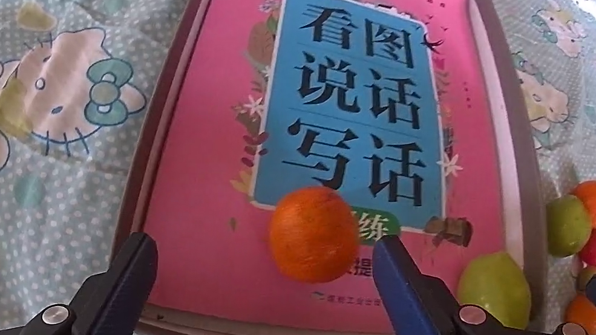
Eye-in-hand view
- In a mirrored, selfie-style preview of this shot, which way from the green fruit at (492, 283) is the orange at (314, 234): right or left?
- Right.
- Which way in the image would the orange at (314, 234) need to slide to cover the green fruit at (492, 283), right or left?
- Right.
